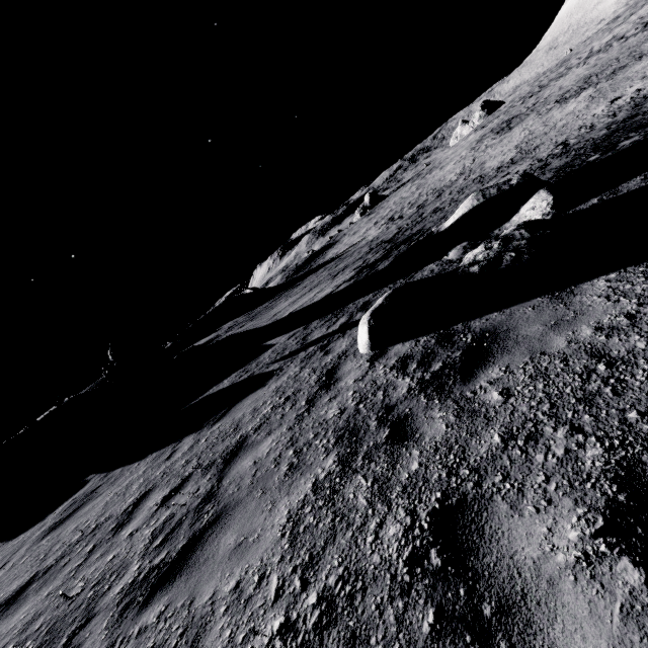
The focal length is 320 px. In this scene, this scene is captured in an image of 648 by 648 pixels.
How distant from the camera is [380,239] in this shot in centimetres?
3155

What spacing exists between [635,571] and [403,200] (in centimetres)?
6265

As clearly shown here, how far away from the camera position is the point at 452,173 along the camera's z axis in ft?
145

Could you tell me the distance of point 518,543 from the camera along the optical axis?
193cm

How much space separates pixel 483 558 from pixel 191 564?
9.95 ft

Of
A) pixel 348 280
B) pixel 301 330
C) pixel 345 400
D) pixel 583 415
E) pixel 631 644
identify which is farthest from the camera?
pixel 348 280

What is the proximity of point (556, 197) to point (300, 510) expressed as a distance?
27.9 feet

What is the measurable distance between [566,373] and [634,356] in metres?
0.48

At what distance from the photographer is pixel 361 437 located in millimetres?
3762

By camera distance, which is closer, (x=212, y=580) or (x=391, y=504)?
(x=391, y=504)

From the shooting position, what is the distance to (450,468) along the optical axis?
106 inches

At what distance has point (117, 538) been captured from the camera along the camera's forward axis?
5.02 m

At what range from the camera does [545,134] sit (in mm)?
25141

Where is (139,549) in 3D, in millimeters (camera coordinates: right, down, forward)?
(-2495, 3042, 4375)

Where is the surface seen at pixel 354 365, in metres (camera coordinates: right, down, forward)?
(0.56, 0.75, 5.89)

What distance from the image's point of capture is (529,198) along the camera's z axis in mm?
8492

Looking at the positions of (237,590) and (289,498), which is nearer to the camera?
(237,590)

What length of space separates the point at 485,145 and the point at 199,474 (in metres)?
54.8

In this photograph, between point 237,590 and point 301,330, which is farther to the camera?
point 301,330

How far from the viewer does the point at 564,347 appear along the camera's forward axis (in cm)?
323

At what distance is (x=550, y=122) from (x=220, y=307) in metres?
47.6

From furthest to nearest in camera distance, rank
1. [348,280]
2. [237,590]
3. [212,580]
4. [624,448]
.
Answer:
[348,280] > [212,580] > [237,590] > [624,448]

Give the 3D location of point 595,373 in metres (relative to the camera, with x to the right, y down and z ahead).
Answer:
(2.30, 0.41, 2.74)
